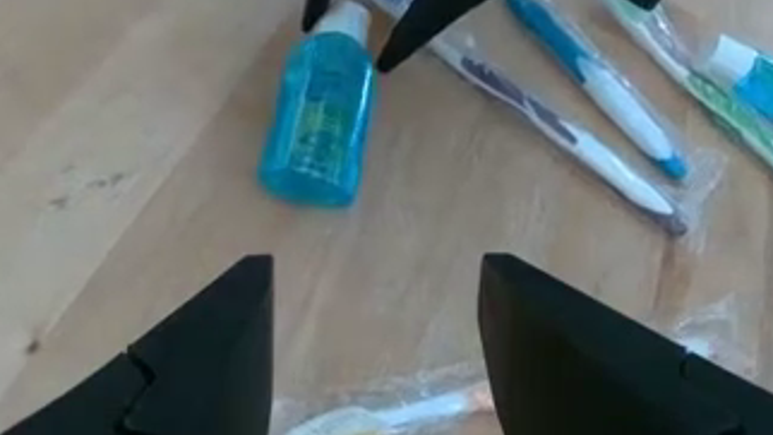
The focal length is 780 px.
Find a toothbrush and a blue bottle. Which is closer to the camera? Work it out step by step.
Toothbrush: at (351, 433), depth: about 23.5 cm
Blue bottle: at (313, 150), depth: about 27.1 cm
Compare the depths: 23.5 < 27.1
Answer: toothbrush
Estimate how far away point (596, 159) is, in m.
0.332
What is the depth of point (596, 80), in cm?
35.5
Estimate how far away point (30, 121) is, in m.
0.269
